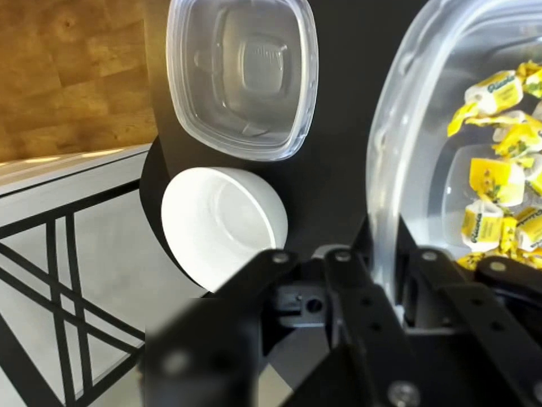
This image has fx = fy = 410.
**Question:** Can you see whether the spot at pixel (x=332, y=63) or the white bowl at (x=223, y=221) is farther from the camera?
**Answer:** The white bowl at (x=223, y=221).

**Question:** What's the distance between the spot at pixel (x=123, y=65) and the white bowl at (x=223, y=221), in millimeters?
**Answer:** Roughly 1257 millimetres.

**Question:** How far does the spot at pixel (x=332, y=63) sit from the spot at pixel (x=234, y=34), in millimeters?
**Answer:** Roughly 117 millimetres.

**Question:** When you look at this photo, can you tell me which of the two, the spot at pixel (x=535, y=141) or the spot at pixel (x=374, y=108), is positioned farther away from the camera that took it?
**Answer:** The spot at pixel (x=374, y=108).

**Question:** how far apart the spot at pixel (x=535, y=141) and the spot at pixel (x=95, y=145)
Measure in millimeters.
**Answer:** Roughly 1858 millimetres.

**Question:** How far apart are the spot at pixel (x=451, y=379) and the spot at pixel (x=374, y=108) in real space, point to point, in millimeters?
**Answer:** Roughly 349 millimetres.

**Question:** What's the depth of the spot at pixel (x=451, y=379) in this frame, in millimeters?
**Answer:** Roughly 80 millimetres.

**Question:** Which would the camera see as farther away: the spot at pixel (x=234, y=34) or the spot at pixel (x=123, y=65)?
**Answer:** The spot at pixel (x=123, y=65).

